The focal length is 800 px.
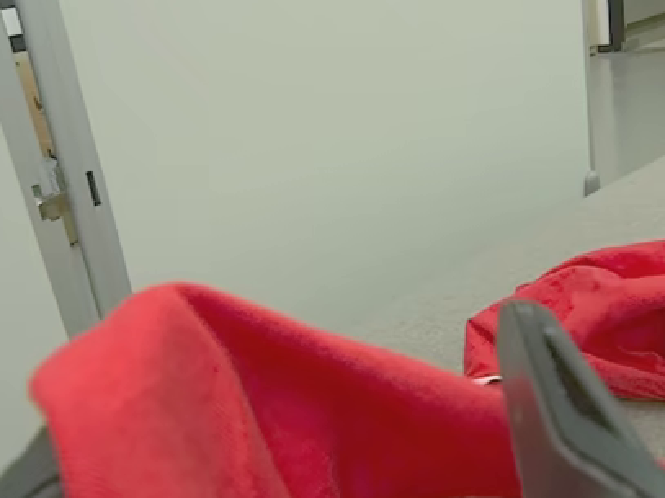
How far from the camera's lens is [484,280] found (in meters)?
0.705

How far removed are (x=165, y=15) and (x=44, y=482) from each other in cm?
80.8

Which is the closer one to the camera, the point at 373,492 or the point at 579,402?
the point at 579,402

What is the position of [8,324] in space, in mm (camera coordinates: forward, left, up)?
(742, 303, -71)

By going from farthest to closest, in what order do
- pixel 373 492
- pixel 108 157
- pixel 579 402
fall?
1. pixel 108 157
2. pixel 373 492
3. pixel 579 402

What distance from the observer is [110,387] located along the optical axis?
0.280 feet

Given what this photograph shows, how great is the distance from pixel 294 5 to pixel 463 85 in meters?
0.332

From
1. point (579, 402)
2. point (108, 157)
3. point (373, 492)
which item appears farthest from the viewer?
point (108, 157)

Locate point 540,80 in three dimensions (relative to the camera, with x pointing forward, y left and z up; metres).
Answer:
(1.314, -0.337, 0.272)

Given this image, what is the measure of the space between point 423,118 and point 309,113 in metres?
0.212

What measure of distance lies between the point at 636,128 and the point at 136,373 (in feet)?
9.863

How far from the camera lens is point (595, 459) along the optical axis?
7.6 centimetres

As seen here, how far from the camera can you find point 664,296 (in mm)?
455

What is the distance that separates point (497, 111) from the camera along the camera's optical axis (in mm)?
1238

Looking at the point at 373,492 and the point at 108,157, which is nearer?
the point at 373,492

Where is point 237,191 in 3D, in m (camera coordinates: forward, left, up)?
(0.911, 0.106, 0.065)

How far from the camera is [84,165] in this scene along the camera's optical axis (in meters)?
0.782

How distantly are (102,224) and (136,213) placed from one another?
0.131 feet

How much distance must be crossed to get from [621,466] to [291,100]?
0.903 meters

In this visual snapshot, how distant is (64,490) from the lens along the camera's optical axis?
0.076 m

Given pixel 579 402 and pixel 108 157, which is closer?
pixel 579 402

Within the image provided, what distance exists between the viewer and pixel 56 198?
2.515 feet

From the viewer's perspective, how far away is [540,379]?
87mm
